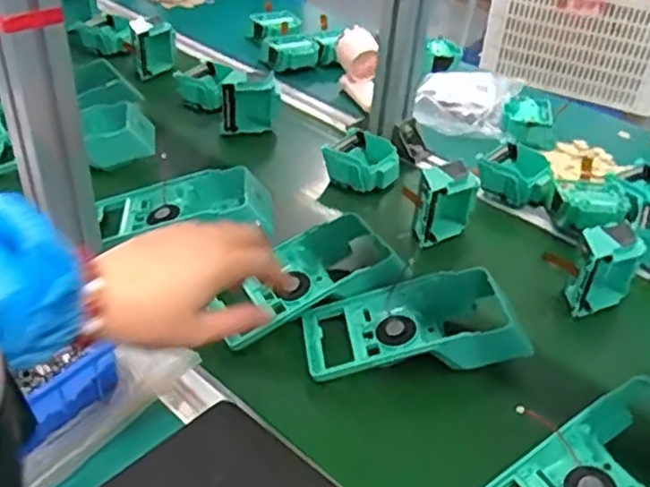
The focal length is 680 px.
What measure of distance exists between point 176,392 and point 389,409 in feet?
0.559

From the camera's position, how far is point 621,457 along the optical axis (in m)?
0.518

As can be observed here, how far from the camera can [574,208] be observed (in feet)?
2.372

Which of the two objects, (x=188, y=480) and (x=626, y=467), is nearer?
(x=188, y=480)

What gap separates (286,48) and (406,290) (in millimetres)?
541

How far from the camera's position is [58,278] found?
36.4 centimetres

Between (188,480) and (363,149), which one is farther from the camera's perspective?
(363,149)

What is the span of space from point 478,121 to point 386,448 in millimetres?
536

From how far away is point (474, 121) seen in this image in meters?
0.919

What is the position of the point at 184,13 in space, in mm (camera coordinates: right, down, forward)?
(-267, -438, 1294)

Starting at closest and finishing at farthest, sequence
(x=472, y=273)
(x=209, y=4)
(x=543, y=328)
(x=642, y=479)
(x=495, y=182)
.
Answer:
1. (x=642, y=479)
2. (x=472, y=273)
3. (x=543, y=328)
4. (x=495, y=182)
5. (x=209, y=4)

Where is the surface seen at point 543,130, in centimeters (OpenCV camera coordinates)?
(28.9, -14.9, 89.5)

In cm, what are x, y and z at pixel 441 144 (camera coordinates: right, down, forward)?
(15.1, -12.8, 87.6)

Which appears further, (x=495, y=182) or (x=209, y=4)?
(x=209, y=4)

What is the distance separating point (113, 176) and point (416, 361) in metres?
0.440

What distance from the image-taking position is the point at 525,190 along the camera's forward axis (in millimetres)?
780

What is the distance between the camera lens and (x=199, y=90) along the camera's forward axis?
921mm

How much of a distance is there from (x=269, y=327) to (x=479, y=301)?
7.79 inches

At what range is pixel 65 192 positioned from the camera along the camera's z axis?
0.603 m

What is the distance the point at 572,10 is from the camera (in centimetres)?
224.4

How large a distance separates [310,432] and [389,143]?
0.427 meters

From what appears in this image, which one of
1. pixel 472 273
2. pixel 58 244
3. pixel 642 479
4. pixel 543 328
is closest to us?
pixel 58 244

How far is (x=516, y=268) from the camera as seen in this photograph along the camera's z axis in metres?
0.730
